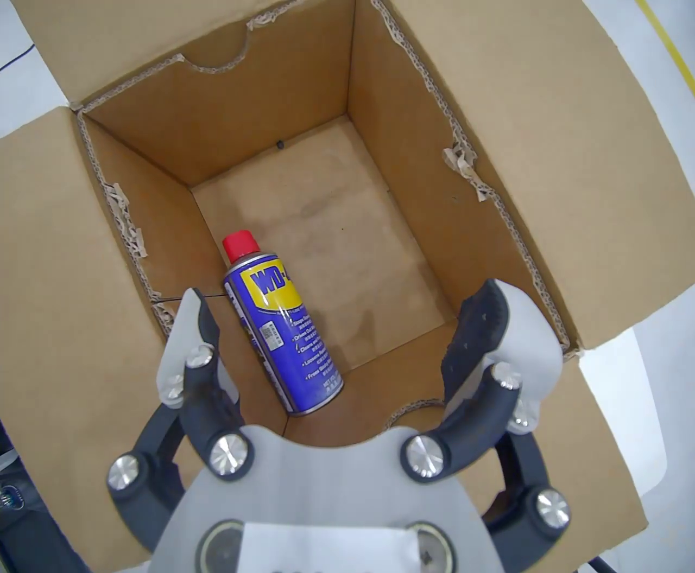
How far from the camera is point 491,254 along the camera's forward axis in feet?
0.640

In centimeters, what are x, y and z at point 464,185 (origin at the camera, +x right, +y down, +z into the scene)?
(9.0, -6.6, 18.6)

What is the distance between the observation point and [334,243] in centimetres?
31.6

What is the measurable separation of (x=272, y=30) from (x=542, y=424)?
1.081 feet

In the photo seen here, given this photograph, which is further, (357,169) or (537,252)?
(357,169)

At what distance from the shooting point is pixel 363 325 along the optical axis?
31.3cm

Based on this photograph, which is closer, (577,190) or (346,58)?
(577,190)

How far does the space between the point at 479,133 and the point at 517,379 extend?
0.510 ft

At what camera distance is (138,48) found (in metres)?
0.157

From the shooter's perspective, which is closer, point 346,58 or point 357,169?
point 346,58

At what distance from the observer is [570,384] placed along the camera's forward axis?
154 millimetres

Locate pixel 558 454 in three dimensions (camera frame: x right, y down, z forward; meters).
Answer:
(0.136, 0.112, 0.148)

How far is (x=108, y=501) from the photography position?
14.0 centimetres

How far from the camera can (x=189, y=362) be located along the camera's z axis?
83 millimetres

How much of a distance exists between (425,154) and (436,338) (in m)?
0.192

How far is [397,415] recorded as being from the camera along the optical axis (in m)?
0.191

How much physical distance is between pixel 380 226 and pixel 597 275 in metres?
0.210
